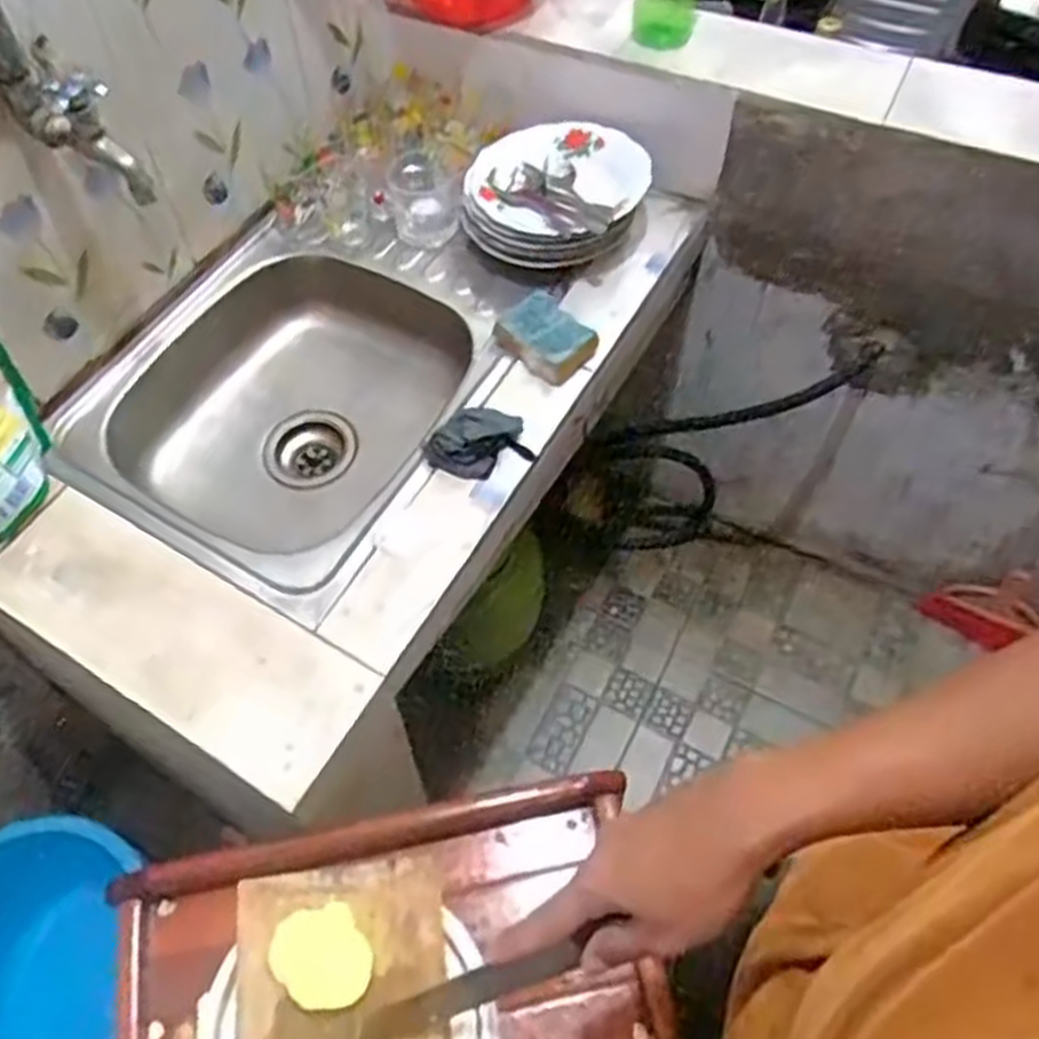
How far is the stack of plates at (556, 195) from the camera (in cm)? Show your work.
Opposite edges: (462, 188), (650, 188)
Physical size: about 22.2 cm
Size in pixels = 650 - 462 = 188 px
Focal length: about 910 px
Depth = focal length * physical size / size in pixels = 910 * 22.2 / 188 = 107.5 cm
